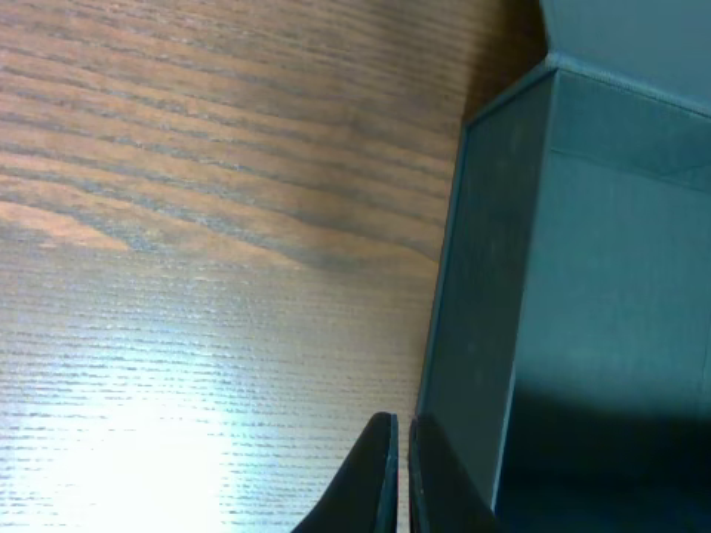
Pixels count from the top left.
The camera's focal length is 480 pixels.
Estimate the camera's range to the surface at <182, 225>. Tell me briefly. Close to 22.2 cm.
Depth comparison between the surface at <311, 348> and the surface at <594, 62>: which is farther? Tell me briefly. The surface at <311, 348> is further away.
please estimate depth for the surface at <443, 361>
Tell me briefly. Close to 21.7 cm.
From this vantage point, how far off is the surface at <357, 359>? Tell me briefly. About 23.7 cm.
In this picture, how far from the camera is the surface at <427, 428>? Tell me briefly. I'd estimate 8.2 cm.
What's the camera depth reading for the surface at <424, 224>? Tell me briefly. The camera is 24.1 cm from the surface at <424, 224>.
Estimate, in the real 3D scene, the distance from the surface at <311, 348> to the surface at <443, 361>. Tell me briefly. I'd say 6.3 cm.
